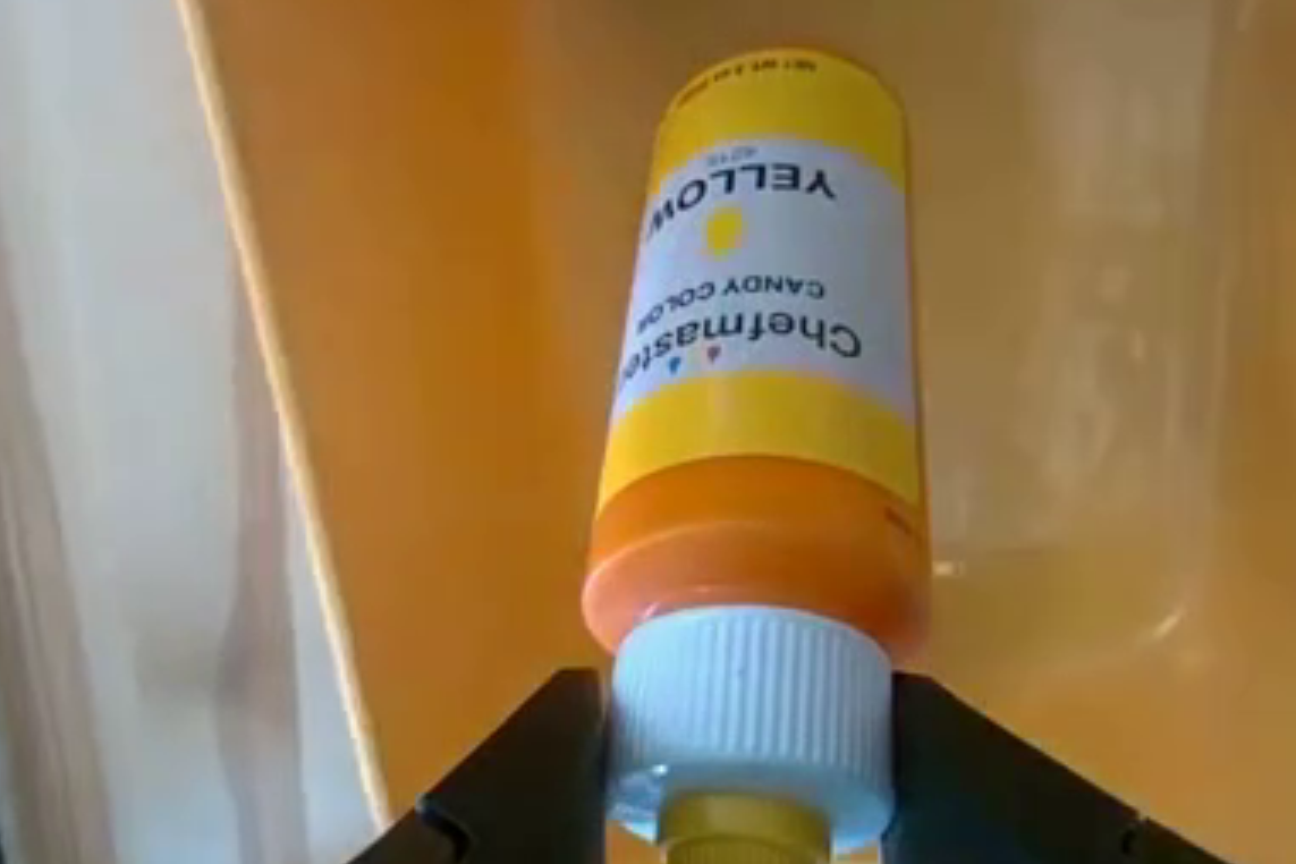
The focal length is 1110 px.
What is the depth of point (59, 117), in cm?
21.5
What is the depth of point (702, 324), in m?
0.11
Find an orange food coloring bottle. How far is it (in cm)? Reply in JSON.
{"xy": [753, 583], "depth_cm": 9.6}
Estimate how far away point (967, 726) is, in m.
0.09
